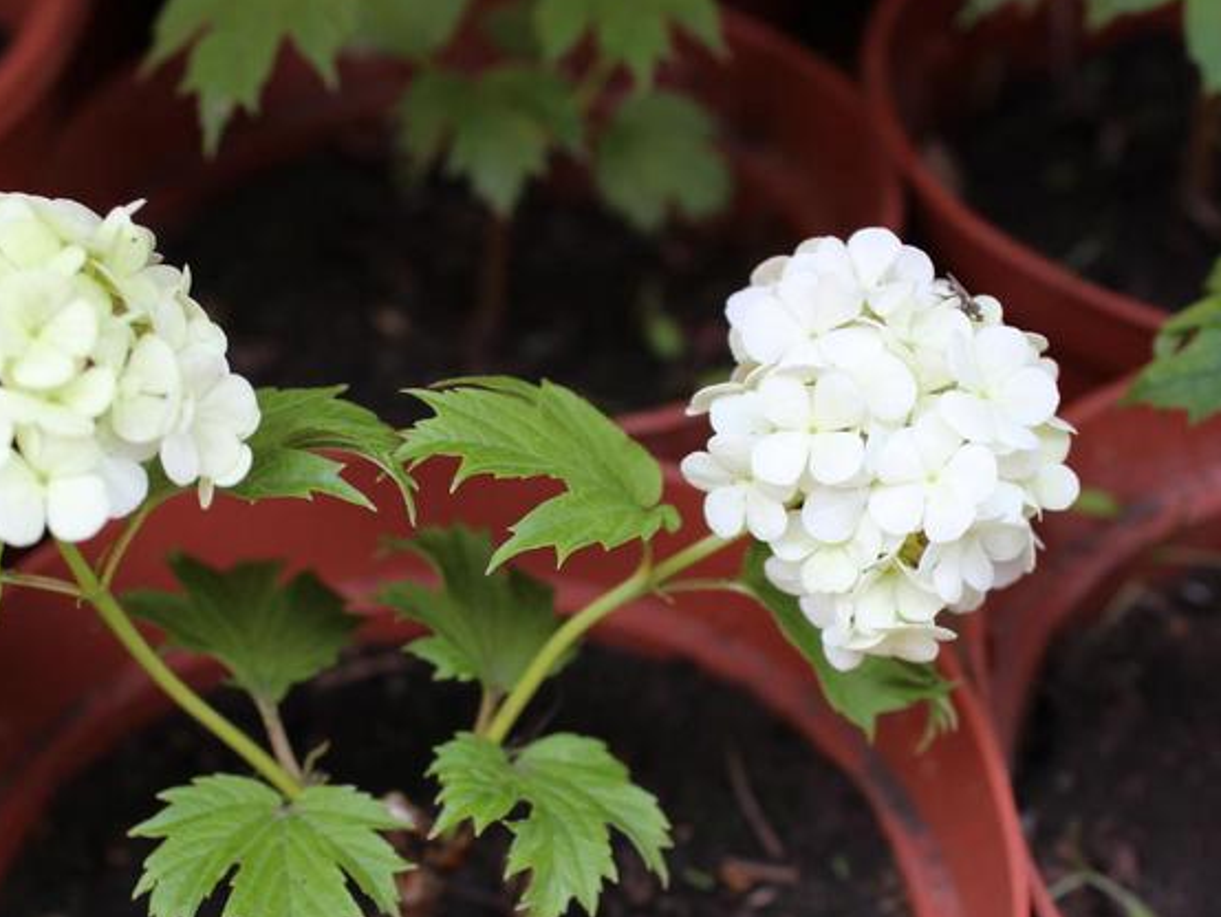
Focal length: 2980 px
> If you stretched a string from the white snowball flower cluster located at (14, 378) straight to the green leaf located at (545, 452), how long would it be (cm)?
approximately 10 cm
> What depth does the camera see the white snowball flower cluster located at (14, 378) at (cm)?
approximately 48 cm
